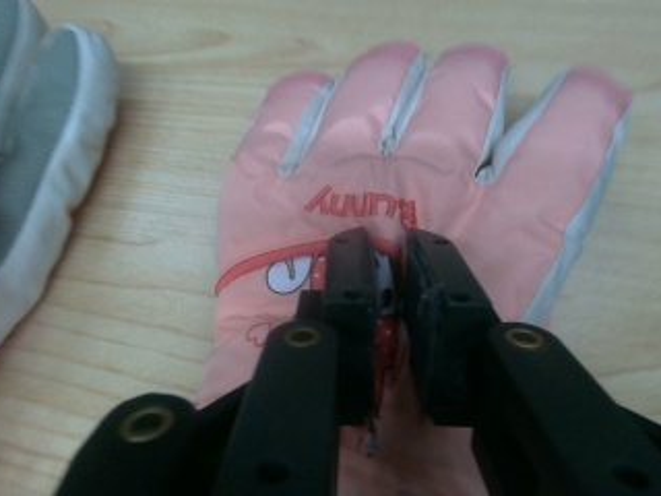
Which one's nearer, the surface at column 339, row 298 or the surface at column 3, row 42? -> The surface at column 339, row 298
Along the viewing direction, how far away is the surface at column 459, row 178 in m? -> 0.124 meters
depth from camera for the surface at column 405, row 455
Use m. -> 0.095 meters
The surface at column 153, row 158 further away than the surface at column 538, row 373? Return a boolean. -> True
